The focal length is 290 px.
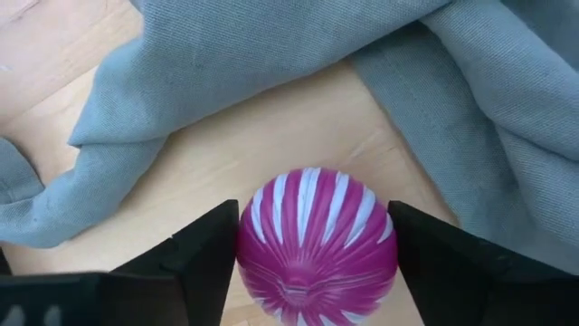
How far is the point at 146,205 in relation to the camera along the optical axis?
0.139m

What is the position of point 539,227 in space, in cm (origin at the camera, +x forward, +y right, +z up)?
(8.6, 7.4, -1.9)

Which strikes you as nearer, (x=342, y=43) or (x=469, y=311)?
(x=469, y=311)

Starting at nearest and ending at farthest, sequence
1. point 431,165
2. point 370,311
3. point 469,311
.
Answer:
point 469,311, point 370,311, point 431,165

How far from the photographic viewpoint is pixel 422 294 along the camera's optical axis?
0.275ft

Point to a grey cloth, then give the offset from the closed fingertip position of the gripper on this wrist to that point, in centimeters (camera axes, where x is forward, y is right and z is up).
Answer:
(470, 108), offset (-1.4, 4.9, 3.8)

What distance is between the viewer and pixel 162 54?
0.089 metres

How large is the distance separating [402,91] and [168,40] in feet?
0.261

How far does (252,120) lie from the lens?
0.126m

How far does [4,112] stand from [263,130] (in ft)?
0.477

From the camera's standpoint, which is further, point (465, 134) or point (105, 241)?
point (105, 241)

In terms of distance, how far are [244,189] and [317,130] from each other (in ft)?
0.134

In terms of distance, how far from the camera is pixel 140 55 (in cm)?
9.0

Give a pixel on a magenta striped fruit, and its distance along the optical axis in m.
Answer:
[317, 258], 0.079 m

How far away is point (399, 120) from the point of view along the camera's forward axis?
4.29 inches

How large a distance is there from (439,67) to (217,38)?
0.238 ft

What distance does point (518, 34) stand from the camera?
8.4 cm

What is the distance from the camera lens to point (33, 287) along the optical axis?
34 millimetres

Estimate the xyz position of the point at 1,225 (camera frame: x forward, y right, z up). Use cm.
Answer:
(13.2, -13.2, -2.7)
